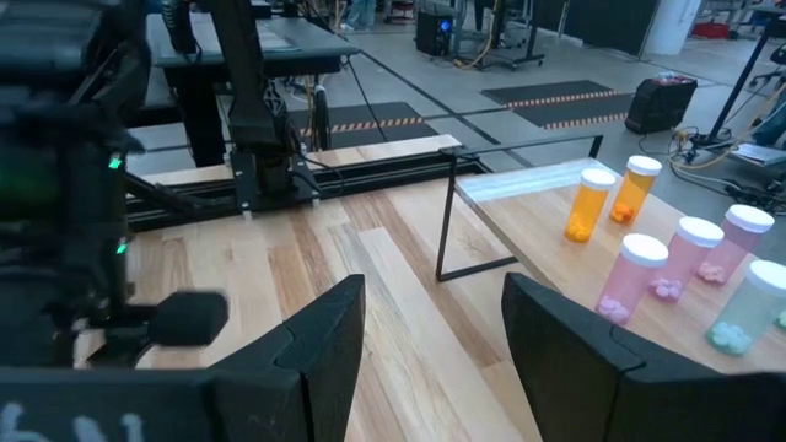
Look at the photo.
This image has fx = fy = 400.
If the gripper were lined up over the pink medicine bottle at (746, 225) but meant to reach the small orange bottle at (598, 179), which way should it shift in the image, right or left?
left

If this photo were mirrored horizontally, on which side of the small orange bottle at (598, 179) would the gripper appear, left or right?
right

Facing the same way as the lens, would the pink medicine bottle at (746, 225) be off to your right or left?
right

